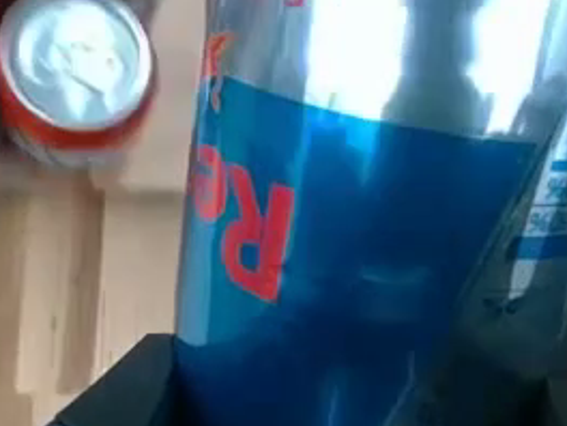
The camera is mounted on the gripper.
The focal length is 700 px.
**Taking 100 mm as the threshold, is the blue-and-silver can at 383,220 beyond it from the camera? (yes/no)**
no

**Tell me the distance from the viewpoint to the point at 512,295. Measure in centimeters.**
I'd say 7.6 cm.

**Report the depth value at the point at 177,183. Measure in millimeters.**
It's 386 mm away.

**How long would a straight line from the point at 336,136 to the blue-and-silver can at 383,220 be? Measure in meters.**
About 0.010 m apart.

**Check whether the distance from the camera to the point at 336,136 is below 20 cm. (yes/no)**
yes

